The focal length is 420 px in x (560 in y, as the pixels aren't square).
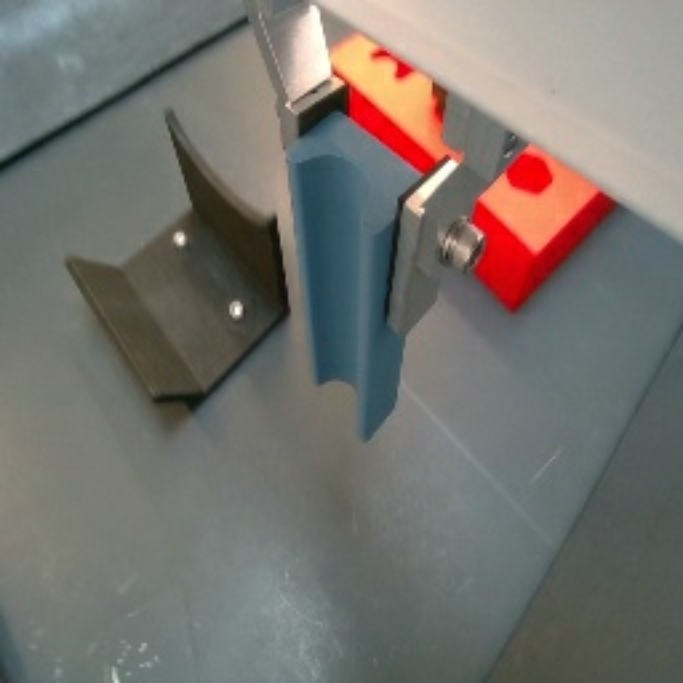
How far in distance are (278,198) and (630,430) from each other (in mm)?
292

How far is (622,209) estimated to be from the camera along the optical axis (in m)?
0.353

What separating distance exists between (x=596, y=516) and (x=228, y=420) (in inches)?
8.92

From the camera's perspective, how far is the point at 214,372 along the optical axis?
28.8 centimetres

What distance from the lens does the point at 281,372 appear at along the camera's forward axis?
0.295 meters

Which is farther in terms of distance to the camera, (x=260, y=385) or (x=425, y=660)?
(x=260, y=385)

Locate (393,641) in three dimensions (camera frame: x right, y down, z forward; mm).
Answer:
(32, 120, 223)

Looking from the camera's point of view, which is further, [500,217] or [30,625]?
[500,217]

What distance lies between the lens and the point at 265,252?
0.912ft

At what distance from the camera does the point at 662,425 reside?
0.248 meters

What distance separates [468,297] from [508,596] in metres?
0.158

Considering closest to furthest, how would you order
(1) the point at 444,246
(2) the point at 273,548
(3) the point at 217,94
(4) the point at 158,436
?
(1) the point at 444,246, (2) the point at 273,548, (4) the point at 158,436, (3) the point at 217,94

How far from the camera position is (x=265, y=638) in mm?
225

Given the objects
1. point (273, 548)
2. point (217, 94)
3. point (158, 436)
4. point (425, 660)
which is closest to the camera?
point (425, 660)

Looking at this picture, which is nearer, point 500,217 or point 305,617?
point 305,617

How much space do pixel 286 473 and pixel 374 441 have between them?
0.191ft

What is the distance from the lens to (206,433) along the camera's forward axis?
276mm

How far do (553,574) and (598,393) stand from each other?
0.353ft

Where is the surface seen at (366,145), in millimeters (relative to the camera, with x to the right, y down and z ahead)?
(10, -46, 128)

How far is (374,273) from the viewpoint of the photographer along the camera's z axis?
119 millimetres

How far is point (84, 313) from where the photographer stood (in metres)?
0.320

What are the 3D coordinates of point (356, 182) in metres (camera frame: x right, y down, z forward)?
(0.007, -0.037, 0.128)

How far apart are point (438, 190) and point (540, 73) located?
4.5 centimetres
